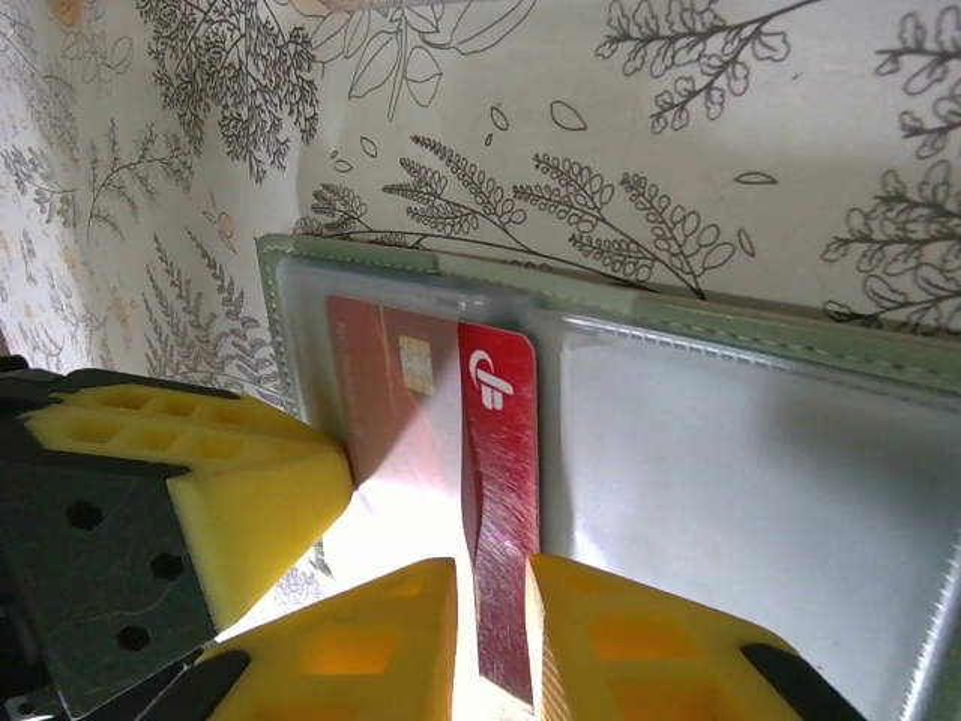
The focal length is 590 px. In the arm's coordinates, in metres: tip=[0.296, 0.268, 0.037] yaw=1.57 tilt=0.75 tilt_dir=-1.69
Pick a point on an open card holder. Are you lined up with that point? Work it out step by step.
Open card holder: at (721, 323)
Going straight down, the gripper lands at: (559, 530)
Offset right in the image ≈ 0.022 m
Offset up in the image ≈ 0.042 m
Image right, in the arm's axes = (cos(yaw), sin(yaw)) = (cos(1.57), sin(1.57)) = (0.001, 1.000)
Image up, in the arm's axes = (-sin(yaw), cos(yaw)) = (-1.000, 0.001)
Move = offset right × image right + offset up × image up = 0.022 × (0.001, 1.000) + 0.042 × (-1.000, 0.001) = (-0.042, 0.022) m
Goal = tip + move = (0.296, 0.268) + (-0.042, 0.022) = (0.254, 0.290) m
Distance to move = √((-0.042)² + 0.022²) = 0.047 m
Lined up (within 0.02 m)? 0.047 ≥ 0.02, so no
